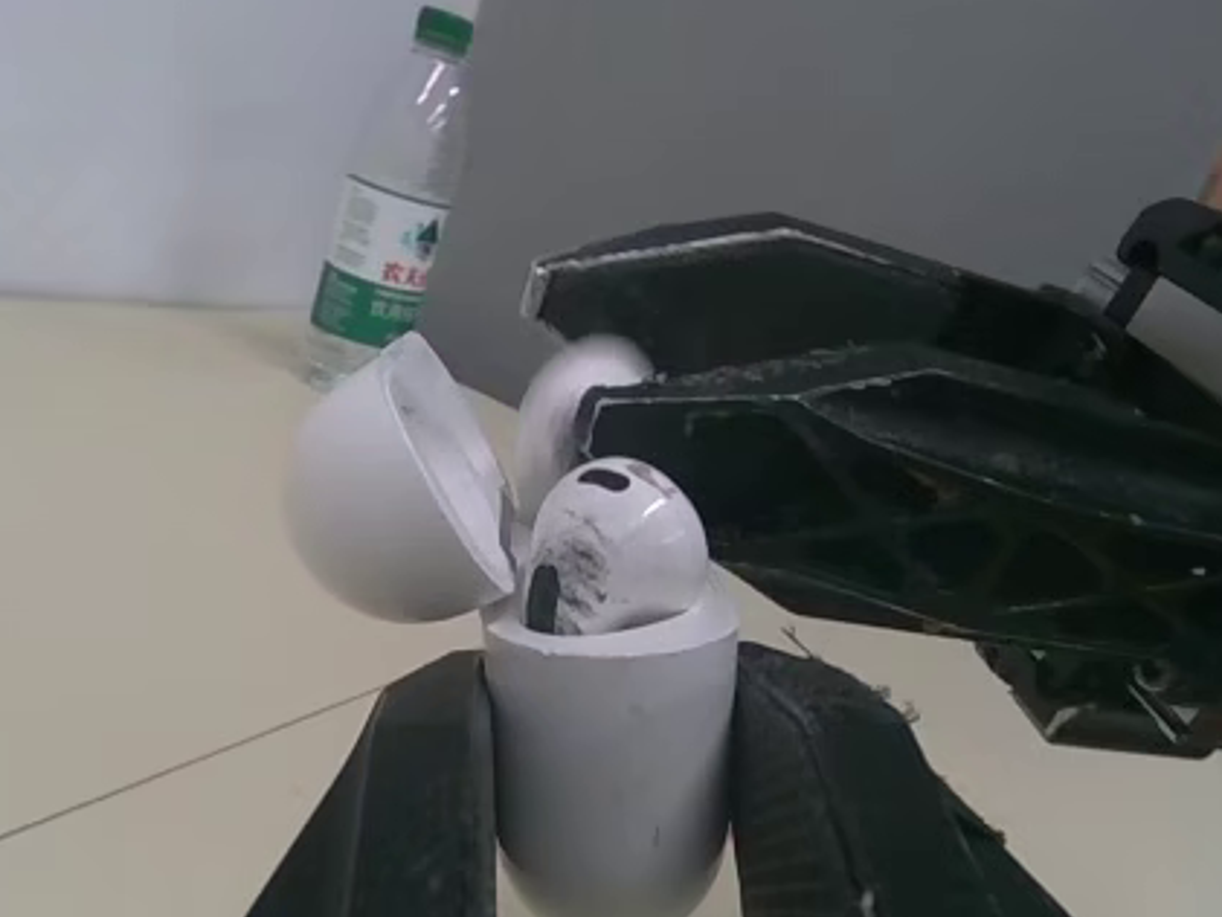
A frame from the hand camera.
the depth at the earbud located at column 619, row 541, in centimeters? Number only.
8.4
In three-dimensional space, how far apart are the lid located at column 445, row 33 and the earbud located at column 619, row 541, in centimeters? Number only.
67.8
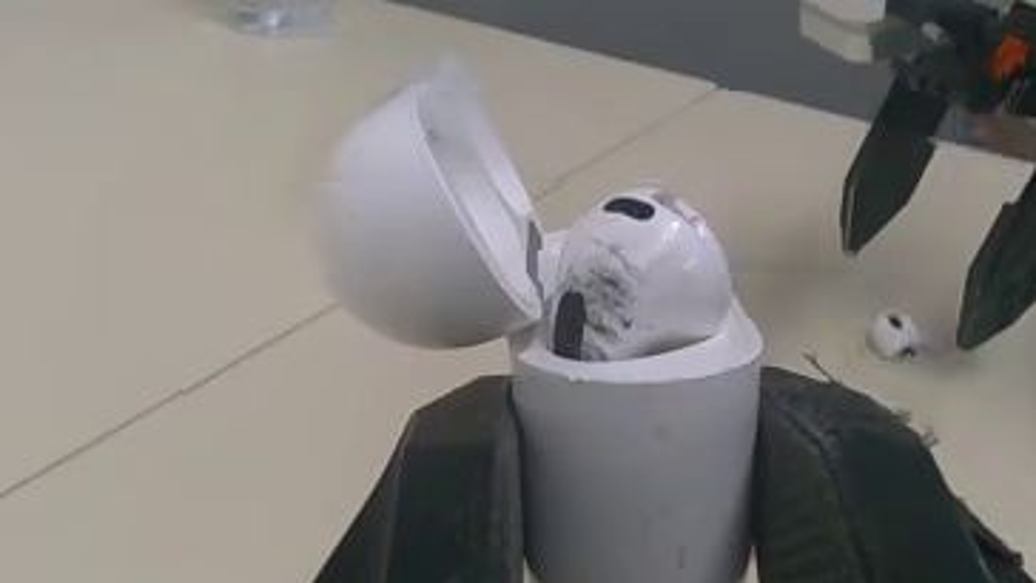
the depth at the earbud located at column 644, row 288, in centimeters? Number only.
8.3
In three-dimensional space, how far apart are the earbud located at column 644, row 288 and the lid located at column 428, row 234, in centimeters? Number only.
1.7
